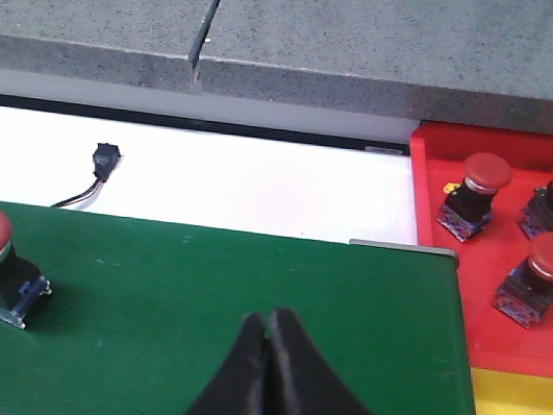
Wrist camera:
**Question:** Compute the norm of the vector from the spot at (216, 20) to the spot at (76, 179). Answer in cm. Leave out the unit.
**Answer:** 20.4

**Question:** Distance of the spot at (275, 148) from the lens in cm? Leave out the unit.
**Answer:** 52.8

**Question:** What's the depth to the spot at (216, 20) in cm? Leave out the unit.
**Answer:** 50.1

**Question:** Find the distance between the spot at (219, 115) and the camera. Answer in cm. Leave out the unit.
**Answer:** 53.1

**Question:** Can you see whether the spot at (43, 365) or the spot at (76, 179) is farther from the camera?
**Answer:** spot at (76, 179)

